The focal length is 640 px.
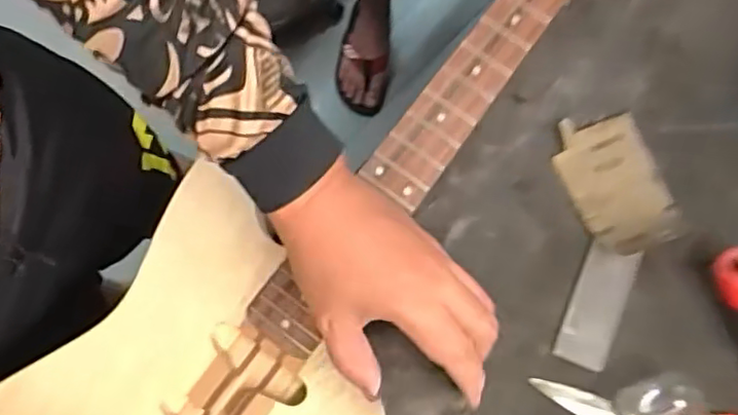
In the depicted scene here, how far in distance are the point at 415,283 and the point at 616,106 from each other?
28.2cm

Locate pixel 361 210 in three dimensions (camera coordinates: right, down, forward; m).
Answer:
(-0.005, 0.002, 0.388)

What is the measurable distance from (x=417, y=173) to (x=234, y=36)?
19.7 centimetres

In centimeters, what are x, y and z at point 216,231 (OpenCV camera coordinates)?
(-11.9, 1.9, 49.9)

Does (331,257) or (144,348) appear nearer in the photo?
(331,257)

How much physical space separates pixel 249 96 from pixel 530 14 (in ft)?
0.893

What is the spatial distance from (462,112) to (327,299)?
0.653 ft

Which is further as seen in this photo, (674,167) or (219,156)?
(674,167)

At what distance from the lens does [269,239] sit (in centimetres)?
50.3

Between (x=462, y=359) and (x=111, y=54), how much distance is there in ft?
0.863

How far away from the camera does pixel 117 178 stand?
2.244 ft

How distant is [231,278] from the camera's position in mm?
497

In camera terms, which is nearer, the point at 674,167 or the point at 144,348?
the point at 144,348

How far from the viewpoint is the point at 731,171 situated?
1.738 ft

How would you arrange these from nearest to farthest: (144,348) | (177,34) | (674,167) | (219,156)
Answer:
(177,34) < (219,156) < (144,348) < (674,167)

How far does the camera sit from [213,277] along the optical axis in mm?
495

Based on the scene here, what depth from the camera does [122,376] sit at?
0.474 meters

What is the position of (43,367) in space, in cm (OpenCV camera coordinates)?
(-24.2, 11.9, 47.6)

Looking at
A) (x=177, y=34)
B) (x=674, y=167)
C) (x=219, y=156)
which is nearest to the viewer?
(x=177, y=34)

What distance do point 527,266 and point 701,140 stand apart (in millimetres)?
184

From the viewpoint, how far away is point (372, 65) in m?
1.312

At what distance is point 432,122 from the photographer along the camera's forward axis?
50.2 centimetres

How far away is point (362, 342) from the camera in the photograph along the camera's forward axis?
0.407m
